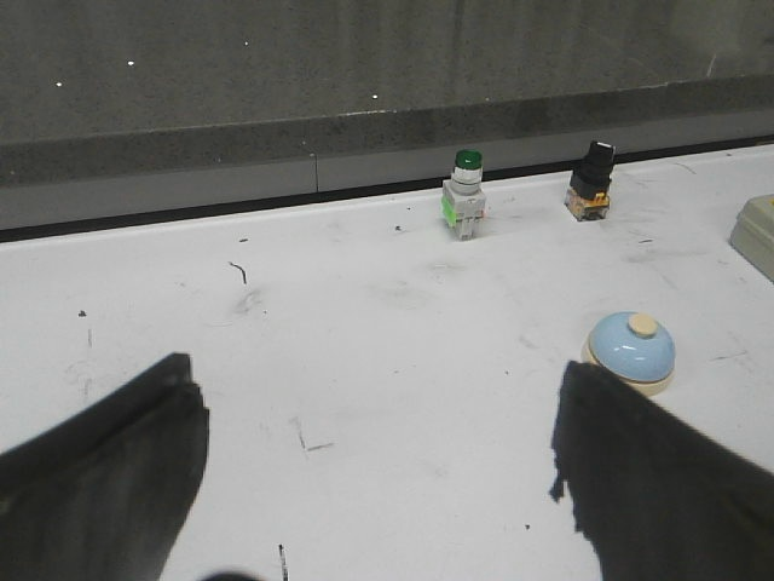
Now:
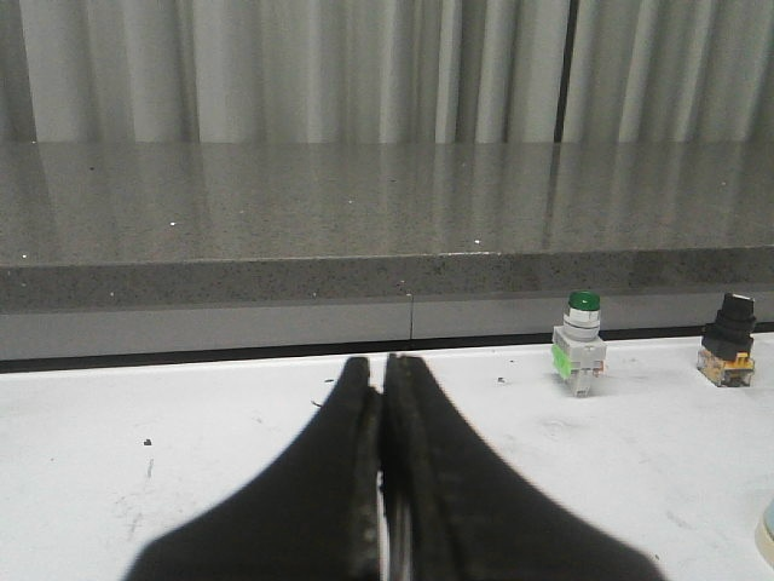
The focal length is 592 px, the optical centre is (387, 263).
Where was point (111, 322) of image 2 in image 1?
[19, 198]
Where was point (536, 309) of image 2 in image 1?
[431, 157]
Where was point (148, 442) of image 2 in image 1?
[82, 313]
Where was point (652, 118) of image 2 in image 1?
out of view
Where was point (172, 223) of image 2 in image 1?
[58, 83]
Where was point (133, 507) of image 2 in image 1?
[82, 373]
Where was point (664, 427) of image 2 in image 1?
[529, 263]
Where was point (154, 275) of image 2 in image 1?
[52, 152]
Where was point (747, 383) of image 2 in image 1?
[603, 216]
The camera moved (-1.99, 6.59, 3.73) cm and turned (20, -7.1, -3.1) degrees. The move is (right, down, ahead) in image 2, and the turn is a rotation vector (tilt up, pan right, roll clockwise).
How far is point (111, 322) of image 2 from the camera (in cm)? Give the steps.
Same point in image 1: (19, 198)
Lens distortion: small
With the camera's turn undone = (19, 198) rotated by (-20, 7.1, 3.1) degrees = (107, 388)
Shift in y = 388 - 322 = 66 px
Pixels from centre = 388 - 263 = 125 px
Depth = (focal length × move down - pixels from centre × move ahead) / shift = (592 × 6.59 - 125 × 3.73) / 66 = (3901.28 - 466.25) / 66 = 3435.03 / 66 = 52.0 cm
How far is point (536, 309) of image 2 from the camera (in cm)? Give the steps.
Same point in image 1: (431, 157)
Lens distortion: small
With the camera's turn undone = (431, 157) rotated by (-20, 7.1, 3.1) degrees = (507, 371)
Shift in y = 371 - 309 = 62 px
Pixels from centre = 371 - 263 = 108 px
Depth = (focal length × move down - pixels from centre × move ahead) / shift = (592 × 6.59 - 108 × 3.73) / 62 = (3901.28 - 402.84) / 62 = 3498.44 / 62 = 56.4 cm
